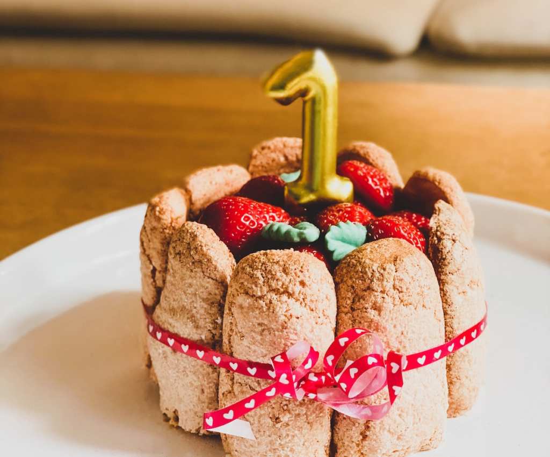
Prompt: In this picture, how far from the camera is the red ribbon seen at (312, 381), in cm?
Response: 41.9 cm

Prompt: size check: the green leaf garnish seen at (291, 232) or the ladyfinger biscuit seen at (458, 302), which wins?
Response: The ladyfinger biscuit

Prompt: Need to know how long the strawberry seen at (241, 221) is before moving on. (Unit: cm)
Response: 3.6 cm

Prompt: The gold number 1 candle seen at (315, 127) length, in cm?
Response: 6.1 cm

